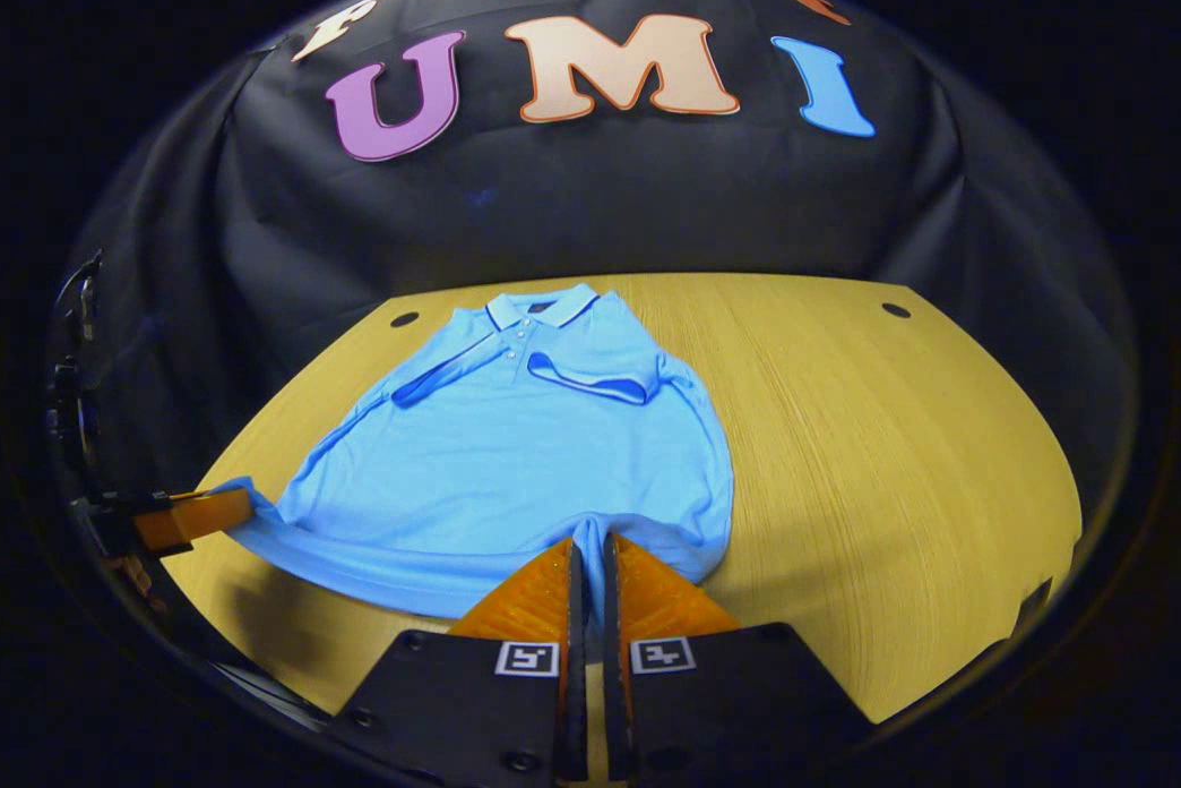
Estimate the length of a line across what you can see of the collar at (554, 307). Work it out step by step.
Real size ≈ 14.7 cm
Opposite edges: (490, 316), (593, 302)
Size in pixels = √((593 - 490)² + (316 - 302)²) = 104 px
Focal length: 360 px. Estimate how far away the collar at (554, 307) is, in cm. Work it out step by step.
Depth = focal length · real size / size in pixels = 360 · 14.7 / 104 = 50.9 cm
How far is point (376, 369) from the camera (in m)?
0.411
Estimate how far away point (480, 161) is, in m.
0.474
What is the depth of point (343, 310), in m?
0.635
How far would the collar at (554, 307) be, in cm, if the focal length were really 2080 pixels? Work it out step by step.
Depth = focal length · real size / size in pixels = 2080 · 14.7 / 104 = 294.0 cm
